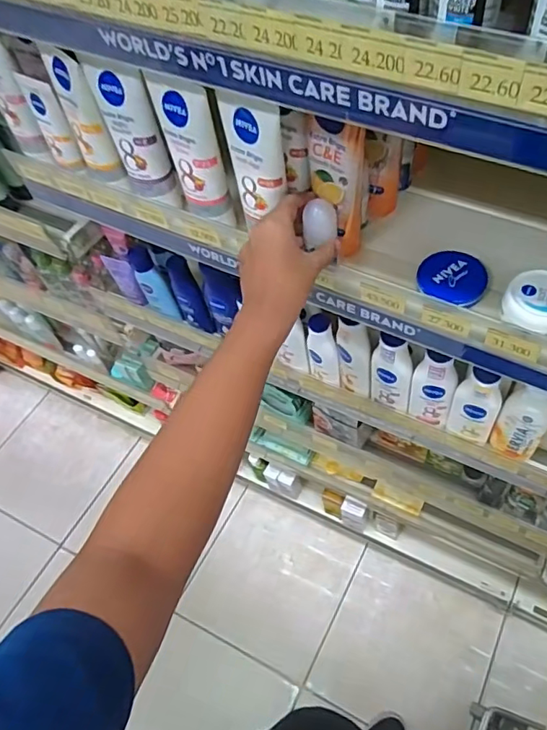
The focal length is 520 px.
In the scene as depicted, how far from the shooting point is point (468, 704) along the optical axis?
3.895 ft

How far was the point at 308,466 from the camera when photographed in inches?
47.50

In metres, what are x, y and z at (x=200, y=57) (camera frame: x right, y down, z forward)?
(-0.052, -0.236, 0.424)

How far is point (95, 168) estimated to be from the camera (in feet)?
2.258

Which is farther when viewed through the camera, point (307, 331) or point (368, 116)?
point (307, 331)

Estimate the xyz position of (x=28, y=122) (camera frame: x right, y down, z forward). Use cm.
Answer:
(-29.4, -29.6, 70.6)

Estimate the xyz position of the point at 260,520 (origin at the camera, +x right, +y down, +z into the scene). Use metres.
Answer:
(-0.028, 0.474, 1.564)

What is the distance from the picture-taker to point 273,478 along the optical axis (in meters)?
1.385

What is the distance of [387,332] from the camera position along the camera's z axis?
23.15 inches

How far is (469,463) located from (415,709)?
33.04 inches

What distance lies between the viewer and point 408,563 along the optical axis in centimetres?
131.3

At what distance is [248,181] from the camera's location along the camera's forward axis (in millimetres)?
544

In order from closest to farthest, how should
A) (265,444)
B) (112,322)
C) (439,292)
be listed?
(439,292), (112,322), (265,444)

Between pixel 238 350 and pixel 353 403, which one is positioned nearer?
pixel 238 350

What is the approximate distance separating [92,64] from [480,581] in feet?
4.206

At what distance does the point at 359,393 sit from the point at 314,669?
96.4 centimetres

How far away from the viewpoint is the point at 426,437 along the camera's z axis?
2.463ft

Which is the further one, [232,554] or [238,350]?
[232,554]

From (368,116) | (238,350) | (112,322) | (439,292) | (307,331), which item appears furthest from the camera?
(112,322)

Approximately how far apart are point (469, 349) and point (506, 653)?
115.1 cm

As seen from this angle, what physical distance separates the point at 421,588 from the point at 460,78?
1277 mm

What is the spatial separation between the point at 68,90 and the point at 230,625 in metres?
1.341

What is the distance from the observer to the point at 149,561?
1.190 ft
